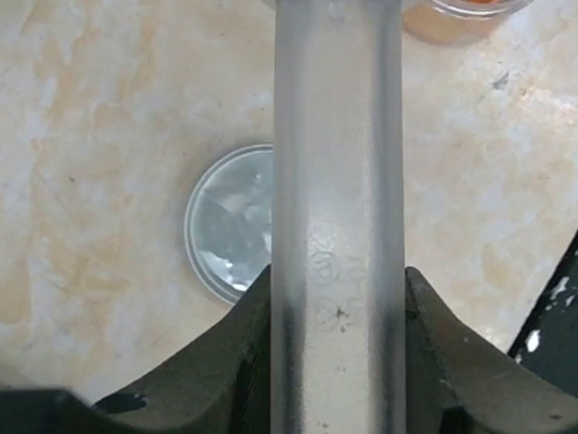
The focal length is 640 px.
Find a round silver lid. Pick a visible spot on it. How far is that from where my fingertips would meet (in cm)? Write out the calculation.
Where the fingertips would meet: pixel (343, 283), depth ≈ 14.9 cm
Round silver lid: pixel (231, 200), depth ≈ 33.0 cm
Forward = object depth - fingertip depth = 33.0 - 14.9 = 18.1 cm
Right of the fingertips ≈ -5.8 cm
Down from the fingertips ≈ -2.0 cm
Total distance = √(forward² + right² + down²) = √(18.1² + (-5.8)² + (-2.0)²) = 19.1 cm
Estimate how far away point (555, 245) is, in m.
0.346
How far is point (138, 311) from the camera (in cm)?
32.7
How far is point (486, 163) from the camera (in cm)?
34.3
